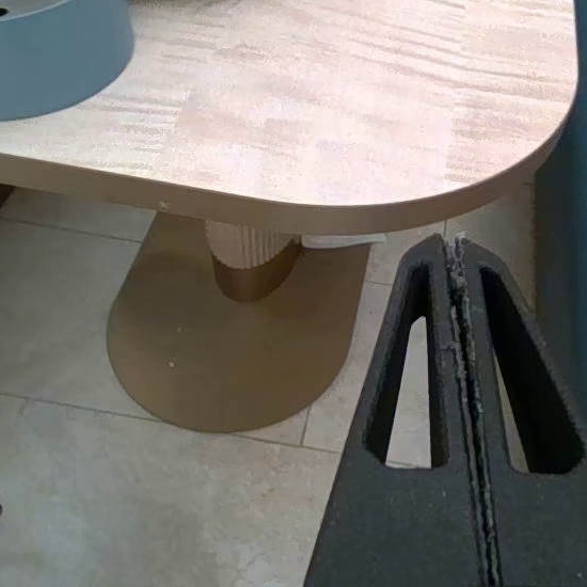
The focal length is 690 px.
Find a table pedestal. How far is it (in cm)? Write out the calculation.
Location: (224, 362)
Edge pixels: (111, 310), (348, 348)
Apparent span = √((348 - 111)² + (348 - 310)²) = 240 px
True span ≈ 38.6 cm
Depth = focal length × true span / apparent span = 690 × 38.6 / 240 = 111.0 cm
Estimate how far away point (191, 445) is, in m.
0.993
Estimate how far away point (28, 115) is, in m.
0.319
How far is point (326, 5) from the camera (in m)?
0.401
